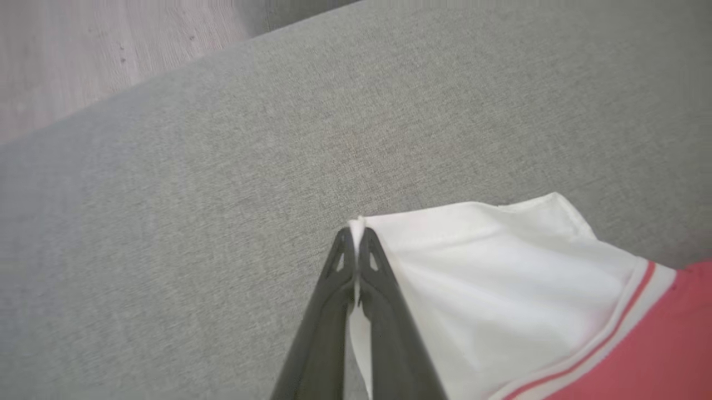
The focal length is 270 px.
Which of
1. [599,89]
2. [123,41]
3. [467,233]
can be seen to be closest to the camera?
[467,233]

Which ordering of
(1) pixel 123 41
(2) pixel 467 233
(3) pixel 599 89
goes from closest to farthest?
1. (2) pixel 467 233
2. (3) pixel 599 89
3. (1) pixel 123 41

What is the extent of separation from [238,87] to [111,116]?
0.293 feet

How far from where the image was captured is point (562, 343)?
120mm

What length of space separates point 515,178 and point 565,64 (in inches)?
3.29

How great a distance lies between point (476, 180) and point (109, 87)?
31.14 inches

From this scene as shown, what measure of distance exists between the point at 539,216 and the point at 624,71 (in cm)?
11.4

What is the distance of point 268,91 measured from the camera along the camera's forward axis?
0.166 metres

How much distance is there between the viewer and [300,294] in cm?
13.8

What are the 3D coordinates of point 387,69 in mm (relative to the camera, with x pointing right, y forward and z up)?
(19, 163, 86)

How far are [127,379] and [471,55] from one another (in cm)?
26.6

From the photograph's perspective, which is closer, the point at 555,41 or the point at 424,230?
the point at 424,230

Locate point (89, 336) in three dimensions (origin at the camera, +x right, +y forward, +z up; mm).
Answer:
(-146, 140, -69)

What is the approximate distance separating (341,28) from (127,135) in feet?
0.505

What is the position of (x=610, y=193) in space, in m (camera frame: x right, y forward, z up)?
(0.138, 0.141, 0.010)

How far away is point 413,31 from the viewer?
171mm

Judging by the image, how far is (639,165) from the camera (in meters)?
0.143

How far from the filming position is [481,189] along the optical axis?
0.144m

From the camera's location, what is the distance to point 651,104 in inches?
5.92

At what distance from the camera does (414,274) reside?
0.423 ft

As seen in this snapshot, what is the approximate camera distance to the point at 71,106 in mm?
566

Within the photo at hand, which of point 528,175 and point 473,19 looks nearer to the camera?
point 528,175

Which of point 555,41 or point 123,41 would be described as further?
point 123,41
